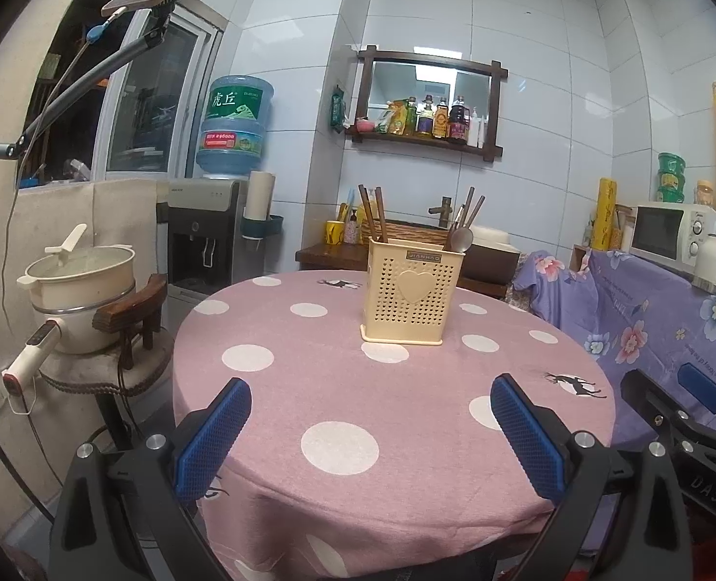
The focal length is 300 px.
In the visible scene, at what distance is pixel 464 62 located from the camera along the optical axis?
1108 mm

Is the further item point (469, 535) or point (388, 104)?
point (388, 104)

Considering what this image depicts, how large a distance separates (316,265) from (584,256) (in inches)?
47.58

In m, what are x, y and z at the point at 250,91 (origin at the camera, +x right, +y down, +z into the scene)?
(-0.394, -0.711, 0.846)

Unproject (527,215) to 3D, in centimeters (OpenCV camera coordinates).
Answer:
(84.9, -38.3, 130.0)

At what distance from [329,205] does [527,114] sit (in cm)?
114.0

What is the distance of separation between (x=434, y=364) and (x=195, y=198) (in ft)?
3.08

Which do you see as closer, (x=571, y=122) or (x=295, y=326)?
(x=295, y=326)

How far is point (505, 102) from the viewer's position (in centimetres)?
116.3

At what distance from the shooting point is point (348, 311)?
1.894 ft

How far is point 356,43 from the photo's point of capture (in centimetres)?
115.7

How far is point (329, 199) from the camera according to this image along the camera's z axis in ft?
4.53

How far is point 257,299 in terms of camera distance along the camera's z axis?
0.57 m

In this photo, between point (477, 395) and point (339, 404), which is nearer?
point (339, 404)

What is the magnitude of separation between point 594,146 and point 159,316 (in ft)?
6.44

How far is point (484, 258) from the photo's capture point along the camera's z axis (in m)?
0.95

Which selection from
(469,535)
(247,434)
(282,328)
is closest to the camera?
(469,535)

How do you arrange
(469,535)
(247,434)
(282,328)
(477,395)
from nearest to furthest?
(469,535)
(247,434)
(477,395)
(282,328)

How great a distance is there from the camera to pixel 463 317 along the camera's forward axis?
61.2 centimetres

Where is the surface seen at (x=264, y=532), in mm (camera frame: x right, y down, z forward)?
(-86, 214, 191)

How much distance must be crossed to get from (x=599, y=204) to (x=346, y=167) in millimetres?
1284

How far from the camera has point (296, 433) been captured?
25.2cm

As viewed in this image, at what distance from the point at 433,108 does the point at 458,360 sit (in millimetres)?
1273
